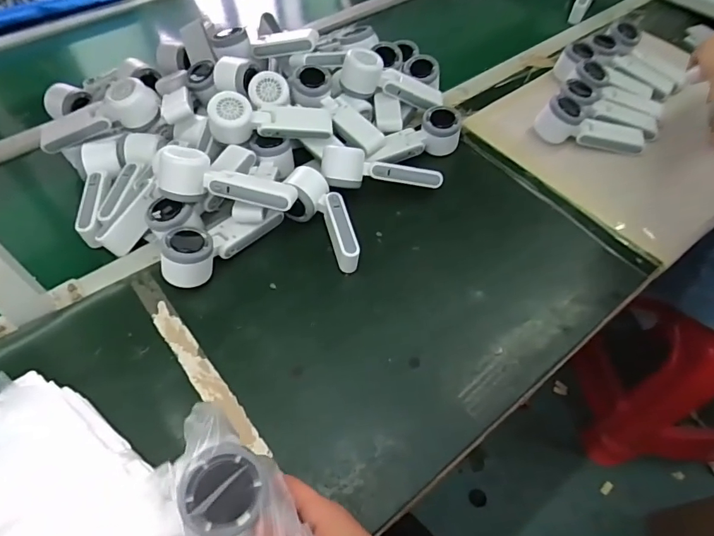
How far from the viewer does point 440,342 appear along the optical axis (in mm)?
542

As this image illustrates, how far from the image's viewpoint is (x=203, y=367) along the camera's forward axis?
512mm

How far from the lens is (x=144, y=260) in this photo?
59.3 cm

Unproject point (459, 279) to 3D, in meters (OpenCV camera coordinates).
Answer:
(0.128, 0.015, 0.586)

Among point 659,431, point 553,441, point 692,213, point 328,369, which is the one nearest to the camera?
point 328,369

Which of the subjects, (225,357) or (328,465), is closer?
(328,465)

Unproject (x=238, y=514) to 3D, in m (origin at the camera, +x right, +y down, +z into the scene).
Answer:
(-0.079, 0.164, 0.311)

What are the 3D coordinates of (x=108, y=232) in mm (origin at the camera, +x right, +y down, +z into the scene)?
(-311, -45, 587)

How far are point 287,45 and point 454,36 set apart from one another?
0.69 m

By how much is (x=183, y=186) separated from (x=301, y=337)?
0.757 feet

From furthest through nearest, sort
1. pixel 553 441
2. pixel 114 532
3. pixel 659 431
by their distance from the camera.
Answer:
pixel 553 441 > pixel 659 431 > pixel 114 532

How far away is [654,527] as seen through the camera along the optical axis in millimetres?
975

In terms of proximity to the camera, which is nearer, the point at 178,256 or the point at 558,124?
the point at 178,256

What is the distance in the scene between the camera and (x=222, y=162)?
2.046 ft

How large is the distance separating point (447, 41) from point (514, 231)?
86.0 cm

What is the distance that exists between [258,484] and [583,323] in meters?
0.41

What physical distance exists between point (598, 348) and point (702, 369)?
21.0cm

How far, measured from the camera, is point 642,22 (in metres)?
0.94

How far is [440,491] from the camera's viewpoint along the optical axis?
1125 mm

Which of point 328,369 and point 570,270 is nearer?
point 328,369

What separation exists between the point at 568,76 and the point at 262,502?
775mm

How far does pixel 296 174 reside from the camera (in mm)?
631

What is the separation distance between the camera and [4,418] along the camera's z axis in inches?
17.19
